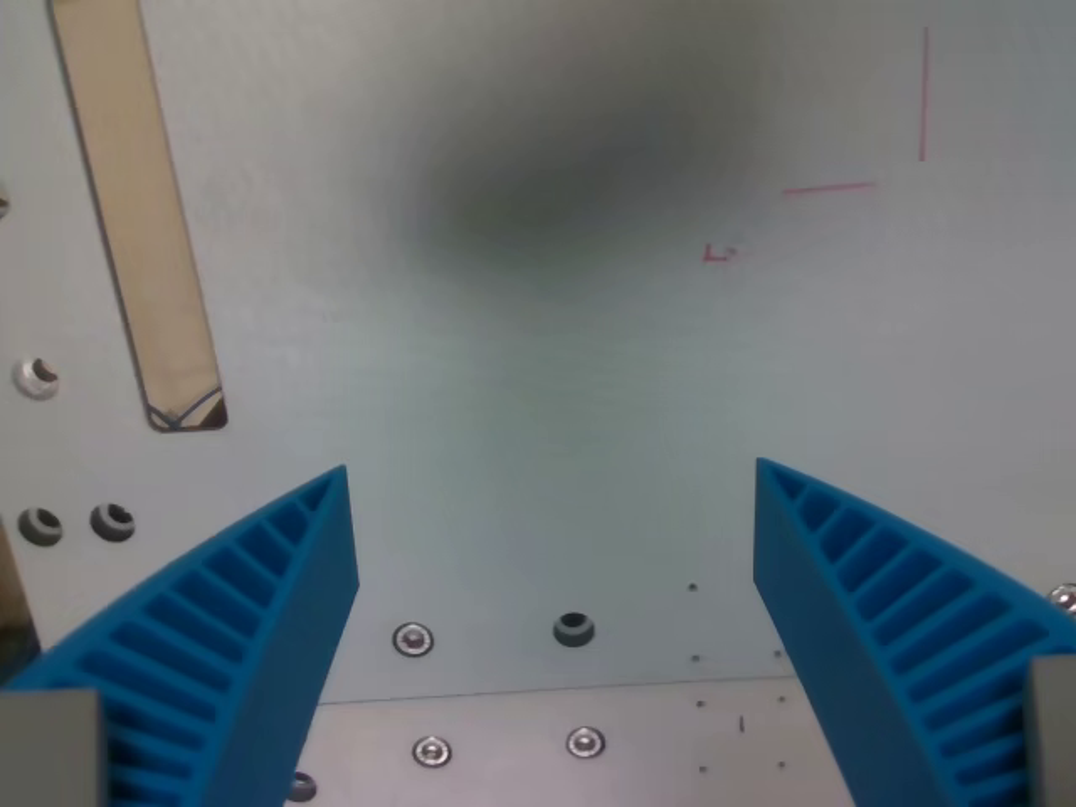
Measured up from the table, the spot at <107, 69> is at 0 mm.
